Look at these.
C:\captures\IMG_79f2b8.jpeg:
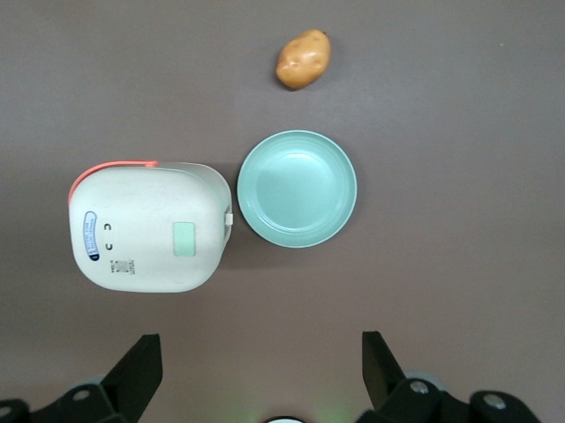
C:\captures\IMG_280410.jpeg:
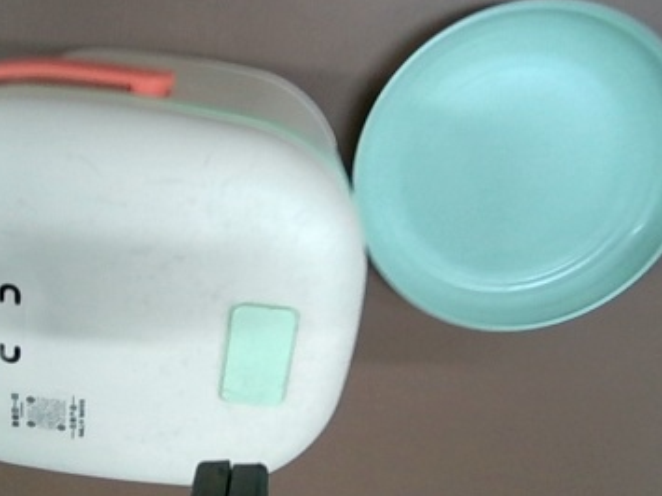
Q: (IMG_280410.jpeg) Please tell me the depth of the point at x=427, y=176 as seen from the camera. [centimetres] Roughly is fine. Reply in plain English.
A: 43 cm, roughly.
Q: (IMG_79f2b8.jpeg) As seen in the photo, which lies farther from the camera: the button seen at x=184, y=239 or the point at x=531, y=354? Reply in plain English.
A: The point at x=531, y=354 is farther.
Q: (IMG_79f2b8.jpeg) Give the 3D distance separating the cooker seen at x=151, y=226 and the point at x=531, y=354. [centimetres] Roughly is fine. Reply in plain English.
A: 74 cm
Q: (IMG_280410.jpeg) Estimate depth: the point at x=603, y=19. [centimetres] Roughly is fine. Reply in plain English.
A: Approximately 39 cm.
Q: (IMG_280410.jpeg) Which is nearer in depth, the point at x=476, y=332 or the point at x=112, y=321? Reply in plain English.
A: The point at x=112, y=321 sits closer.
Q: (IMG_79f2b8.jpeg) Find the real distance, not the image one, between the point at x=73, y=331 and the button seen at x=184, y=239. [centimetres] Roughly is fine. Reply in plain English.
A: They're about 41 cm apart.
